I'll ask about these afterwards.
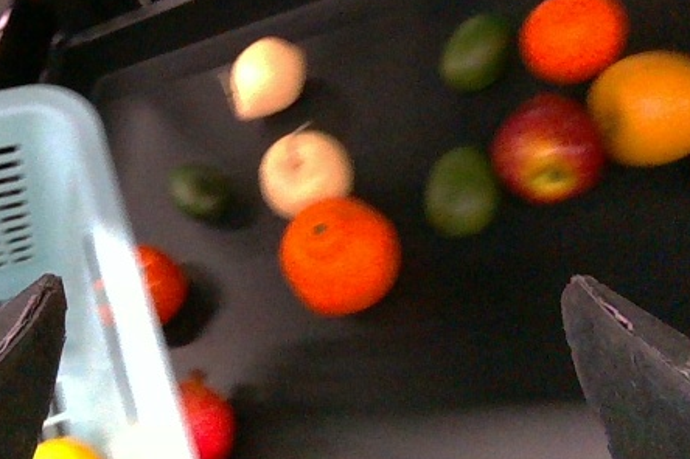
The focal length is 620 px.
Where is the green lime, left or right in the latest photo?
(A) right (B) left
(A)
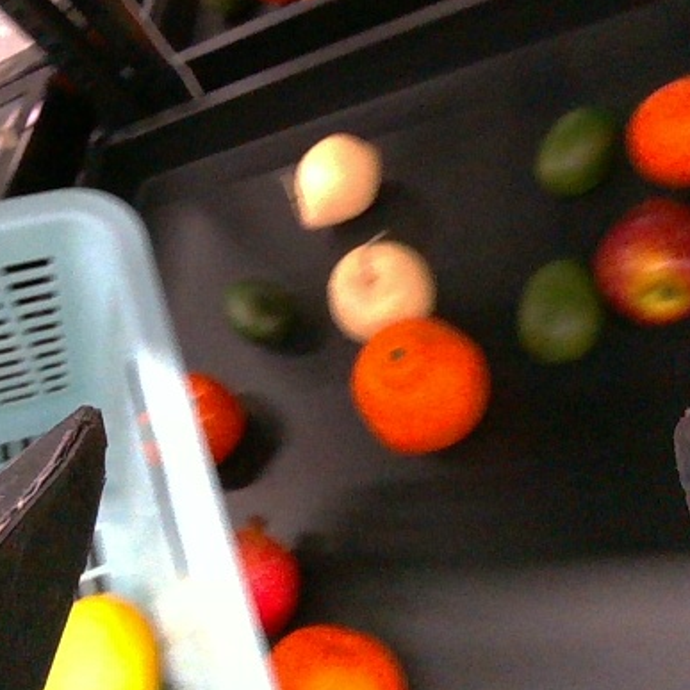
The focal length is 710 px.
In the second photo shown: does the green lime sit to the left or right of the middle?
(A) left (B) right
(B)
